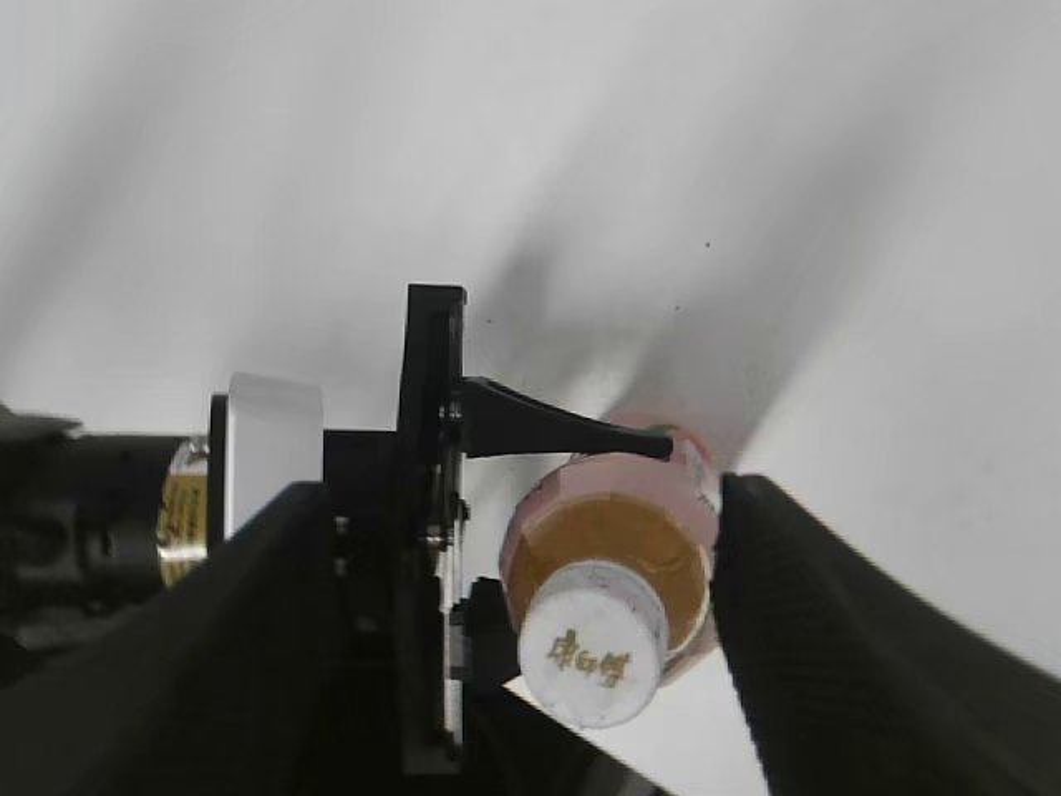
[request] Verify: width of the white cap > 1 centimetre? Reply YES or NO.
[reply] YES.
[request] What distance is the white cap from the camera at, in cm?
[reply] 15.4 centimetres.
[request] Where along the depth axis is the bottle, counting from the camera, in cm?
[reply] 18.9 centimetres.
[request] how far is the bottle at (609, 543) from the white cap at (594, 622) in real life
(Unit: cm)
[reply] 3.6 centimetres.
